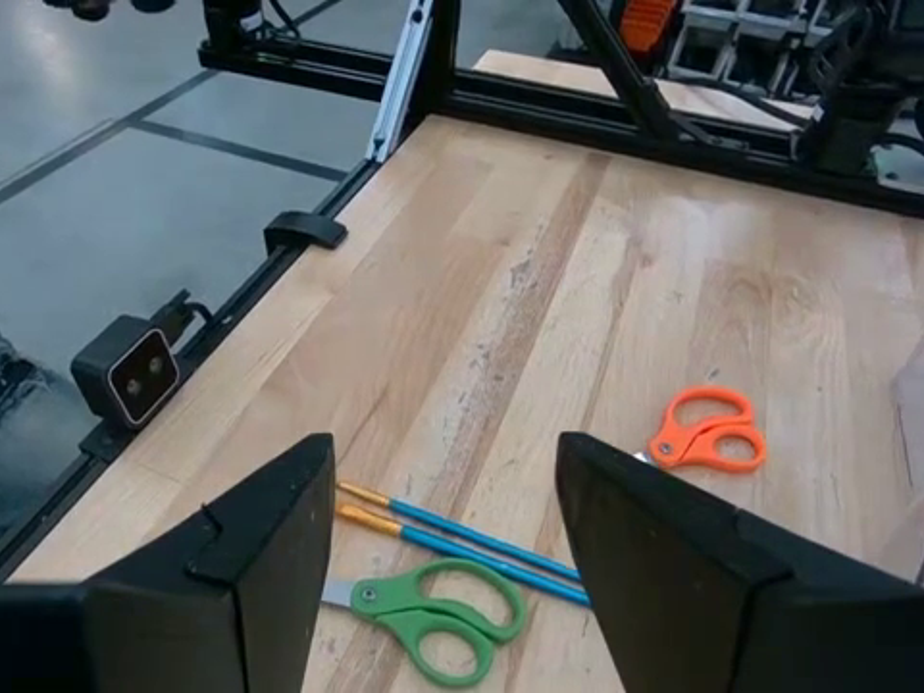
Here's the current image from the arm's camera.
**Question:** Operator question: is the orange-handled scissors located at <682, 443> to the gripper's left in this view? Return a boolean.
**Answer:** False

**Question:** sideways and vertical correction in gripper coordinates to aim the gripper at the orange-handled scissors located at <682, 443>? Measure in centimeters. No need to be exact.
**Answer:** 15 cm to the right, then 11 cm down.

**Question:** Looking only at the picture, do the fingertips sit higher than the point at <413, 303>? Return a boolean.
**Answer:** False.

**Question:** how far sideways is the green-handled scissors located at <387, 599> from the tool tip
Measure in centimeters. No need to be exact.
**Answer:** 1 cm to the left.

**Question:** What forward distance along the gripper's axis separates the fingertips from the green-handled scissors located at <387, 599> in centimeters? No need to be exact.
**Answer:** 13 cm.

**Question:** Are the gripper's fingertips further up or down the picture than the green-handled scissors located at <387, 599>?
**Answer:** Up.

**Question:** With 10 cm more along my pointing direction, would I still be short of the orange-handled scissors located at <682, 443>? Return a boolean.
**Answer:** True

